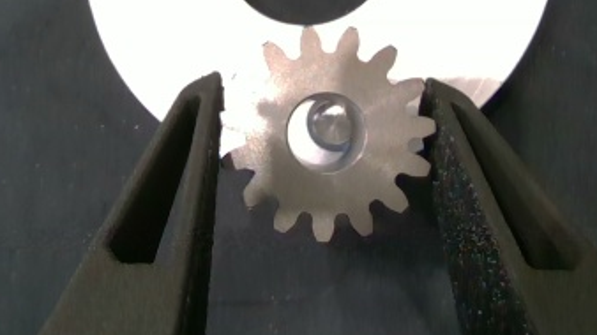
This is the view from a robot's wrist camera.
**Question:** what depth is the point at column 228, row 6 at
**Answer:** Estimated at 167 mm.

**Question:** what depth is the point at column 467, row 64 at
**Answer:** Estimated at 161 mm.

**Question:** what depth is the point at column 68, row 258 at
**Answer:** Estimated at 186 mm.

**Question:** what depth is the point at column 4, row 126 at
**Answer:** Estimated at 186 mm.

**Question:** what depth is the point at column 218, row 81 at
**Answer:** Estimated at 112 mm.

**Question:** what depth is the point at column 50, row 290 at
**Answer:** Estimated at 187 mm.

